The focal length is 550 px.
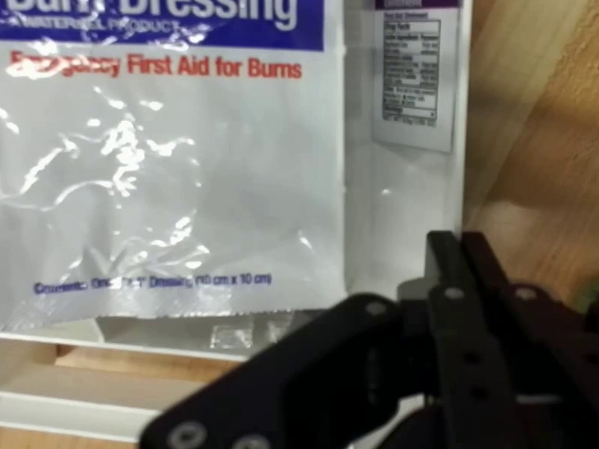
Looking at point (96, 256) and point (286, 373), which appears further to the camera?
point (96, 256)

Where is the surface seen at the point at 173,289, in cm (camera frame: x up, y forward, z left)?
(-1.9, 17.2, 3.8)

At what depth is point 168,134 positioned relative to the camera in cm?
16.2

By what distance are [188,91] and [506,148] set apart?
10.8 cm

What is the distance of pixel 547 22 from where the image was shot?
0.556 ft

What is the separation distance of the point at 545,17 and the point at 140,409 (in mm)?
211

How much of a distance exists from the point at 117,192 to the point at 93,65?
3.6cm

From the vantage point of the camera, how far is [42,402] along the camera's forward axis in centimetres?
24.2

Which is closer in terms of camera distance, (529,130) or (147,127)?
(147,127)

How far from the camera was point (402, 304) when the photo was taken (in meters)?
0.13

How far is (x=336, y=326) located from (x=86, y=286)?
0.09m

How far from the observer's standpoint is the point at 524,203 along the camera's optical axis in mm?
190

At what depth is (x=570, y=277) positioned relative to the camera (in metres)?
0.19

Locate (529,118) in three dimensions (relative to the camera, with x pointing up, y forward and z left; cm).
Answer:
(3.6, 18.0, -7.9)

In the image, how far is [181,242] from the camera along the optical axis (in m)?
0.17

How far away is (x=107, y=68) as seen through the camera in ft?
0.51

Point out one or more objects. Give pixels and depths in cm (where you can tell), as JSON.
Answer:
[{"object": "Triple Antibiotic Ointment packet", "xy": [414, 83]}, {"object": "Burn Dressing packet", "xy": [165, 159], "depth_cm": 16.4}]

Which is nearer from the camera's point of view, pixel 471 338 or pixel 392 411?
pixel 471 338
